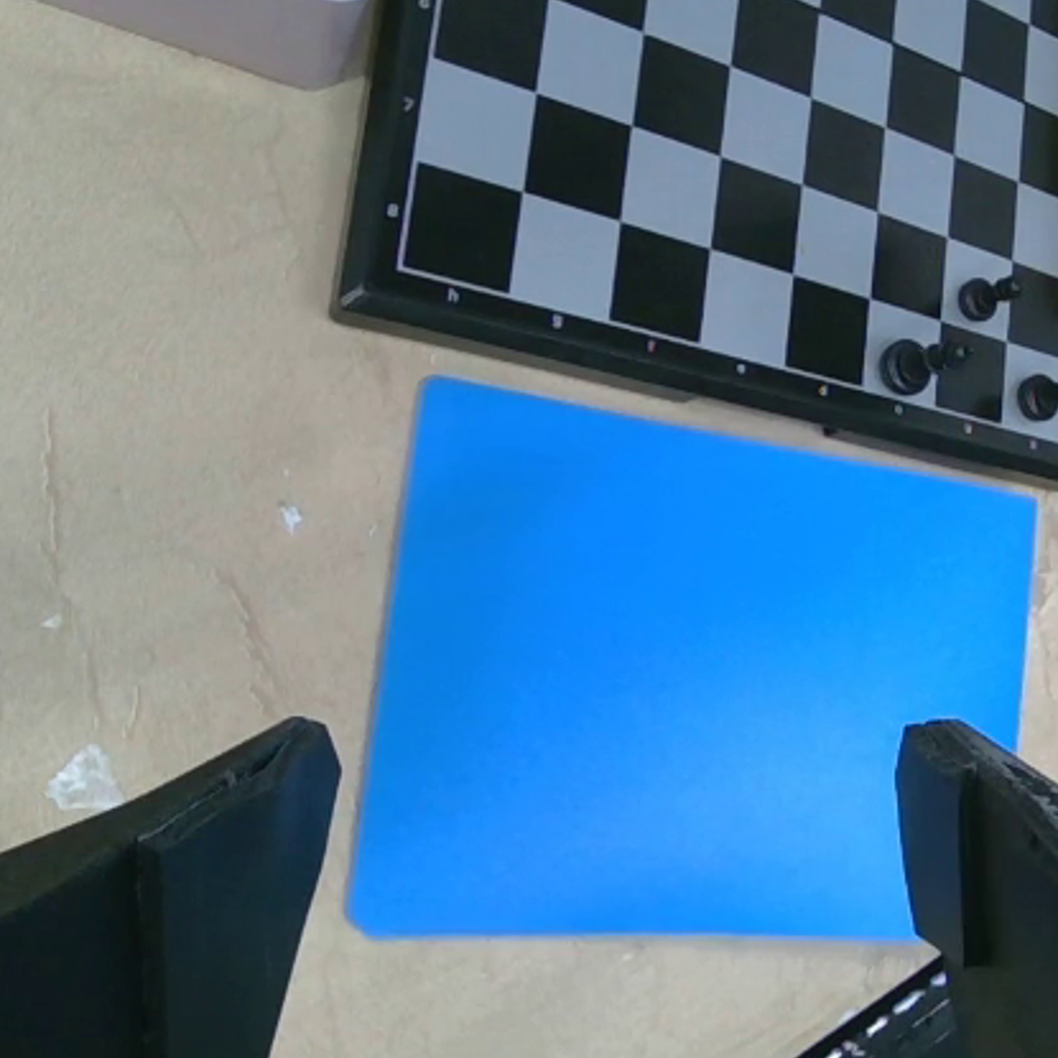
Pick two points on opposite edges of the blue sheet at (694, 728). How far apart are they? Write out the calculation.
Real size ≈ 16.0 cm
Endpoints: (665, 935), (736, 438)
Apparent size = √((736 - 665)² + (935 - 438)²) = 502 px
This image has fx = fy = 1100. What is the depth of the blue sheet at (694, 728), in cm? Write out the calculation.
Distance from the camera = focal length · real size / apparent size = 1100 · 16.0 / 502 = 35.1 cm
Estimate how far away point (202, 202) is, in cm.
29.6
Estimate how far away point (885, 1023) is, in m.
0.38
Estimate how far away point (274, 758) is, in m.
0.12
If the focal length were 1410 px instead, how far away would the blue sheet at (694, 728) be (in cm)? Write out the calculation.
Distance from the camera = focal length · real size / apparent size = 1410 · 16.0 / 502 = 44.9 cm
